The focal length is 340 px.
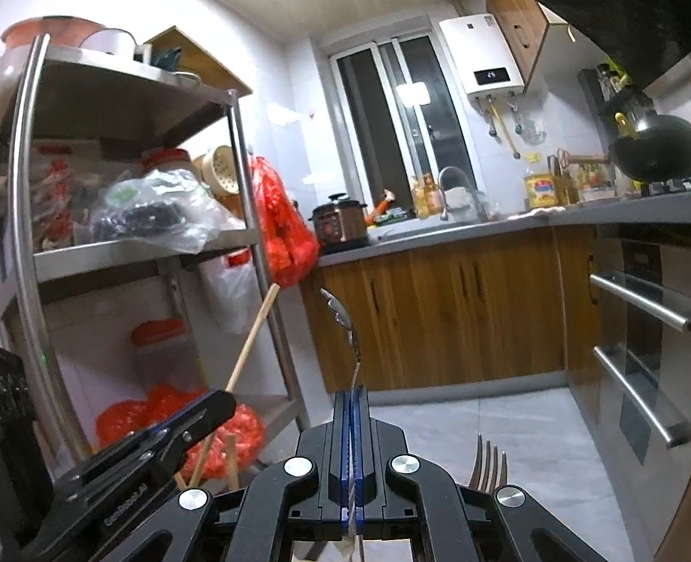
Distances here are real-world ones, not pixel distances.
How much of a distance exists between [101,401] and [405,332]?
4.051ft

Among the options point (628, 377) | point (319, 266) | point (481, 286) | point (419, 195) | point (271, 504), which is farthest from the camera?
point (419, 195)

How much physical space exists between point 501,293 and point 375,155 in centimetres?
126.6

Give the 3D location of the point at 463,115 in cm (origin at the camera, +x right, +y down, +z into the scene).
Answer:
(71.7, -104.7, 183.6)

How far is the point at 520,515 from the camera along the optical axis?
0.171 ft

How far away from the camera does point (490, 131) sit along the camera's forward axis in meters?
1.697

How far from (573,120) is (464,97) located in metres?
0.675

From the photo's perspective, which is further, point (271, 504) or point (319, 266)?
point (319, 266)

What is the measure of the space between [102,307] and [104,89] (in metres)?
0.527

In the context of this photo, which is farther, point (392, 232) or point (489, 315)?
point (392, 232)

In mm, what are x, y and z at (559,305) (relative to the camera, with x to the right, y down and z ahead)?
(907, 82, 1233)

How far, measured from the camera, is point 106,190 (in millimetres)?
475

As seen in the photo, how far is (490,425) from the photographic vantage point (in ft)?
3.918

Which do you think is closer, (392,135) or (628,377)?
(628,377)

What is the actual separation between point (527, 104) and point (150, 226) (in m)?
1.978

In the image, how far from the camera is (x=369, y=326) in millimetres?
1559

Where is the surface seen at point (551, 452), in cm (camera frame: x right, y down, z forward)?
(71.3, 57.3, 89.5)

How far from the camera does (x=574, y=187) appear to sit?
54.93 inches

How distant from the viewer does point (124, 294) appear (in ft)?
2.530

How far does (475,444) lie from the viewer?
3.614ft

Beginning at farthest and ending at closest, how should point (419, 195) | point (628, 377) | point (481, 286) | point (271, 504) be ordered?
point (419, 195)
point (481, 286)
point (628, 377)
point (271, 504)

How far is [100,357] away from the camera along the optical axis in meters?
0.665

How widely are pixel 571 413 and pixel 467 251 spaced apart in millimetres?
809
